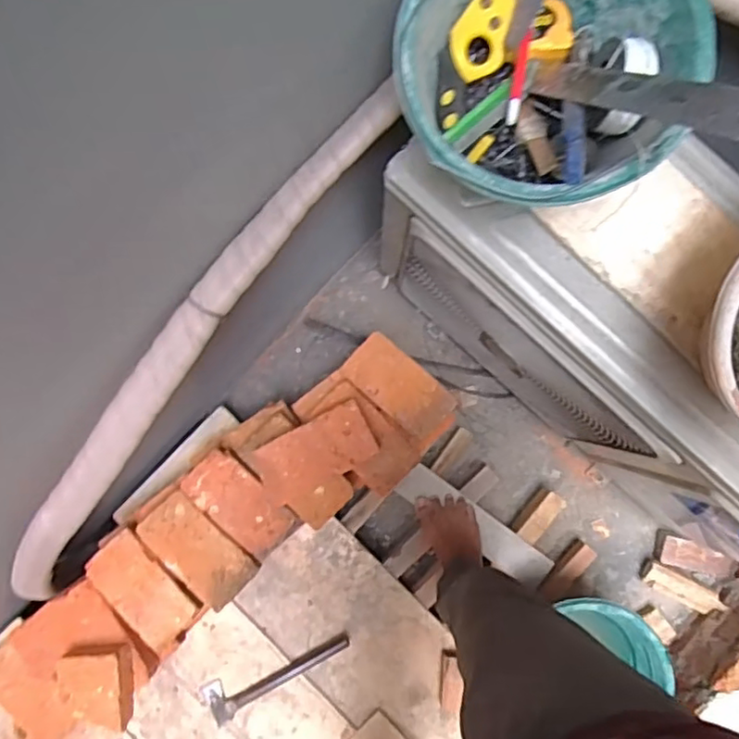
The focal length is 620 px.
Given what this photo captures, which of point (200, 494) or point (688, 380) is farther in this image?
point (200, 494)

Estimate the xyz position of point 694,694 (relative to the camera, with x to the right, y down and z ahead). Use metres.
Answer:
(0.562, 0.562, 1.066)

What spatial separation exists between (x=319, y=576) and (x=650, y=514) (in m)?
0.655

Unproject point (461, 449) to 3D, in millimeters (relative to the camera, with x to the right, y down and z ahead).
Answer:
(180, 156, 1199)

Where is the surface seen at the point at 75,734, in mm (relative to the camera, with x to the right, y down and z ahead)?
(-519, 645, 1087)

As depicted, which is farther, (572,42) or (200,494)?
(200,494)

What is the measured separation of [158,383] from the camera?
712 mm

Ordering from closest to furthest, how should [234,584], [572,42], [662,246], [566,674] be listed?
[566,674], [572,42], [662,246], [234,584]

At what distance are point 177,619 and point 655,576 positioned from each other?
87.1 centimetres

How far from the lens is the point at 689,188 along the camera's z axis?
702 millimetres

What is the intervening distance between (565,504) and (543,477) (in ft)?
0.230

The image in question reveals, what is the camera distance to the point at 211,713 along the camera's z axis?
1126 millimetres

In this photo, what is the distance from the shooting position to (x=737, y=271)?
546 mm

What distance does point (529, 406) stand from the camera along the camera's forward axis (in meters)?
1.186

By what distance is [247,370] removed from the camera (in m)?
1.255

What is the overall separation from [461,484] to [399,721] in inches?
17.65

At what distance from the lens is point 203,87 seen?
3.060 feet

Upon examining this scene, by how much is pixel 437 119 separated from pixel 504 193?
16.0cm

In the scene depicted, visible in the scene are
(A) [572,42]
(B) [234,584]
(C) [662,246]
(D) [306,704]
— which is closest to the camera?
(A) [572,42]

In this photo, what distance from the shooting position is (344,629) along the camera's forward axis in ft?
3.783

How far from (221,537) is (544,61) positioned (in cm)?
83.0

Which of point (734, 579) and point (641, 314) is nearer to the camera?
point (641, 314)

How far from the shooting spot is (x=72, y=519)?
75.2 centimetres
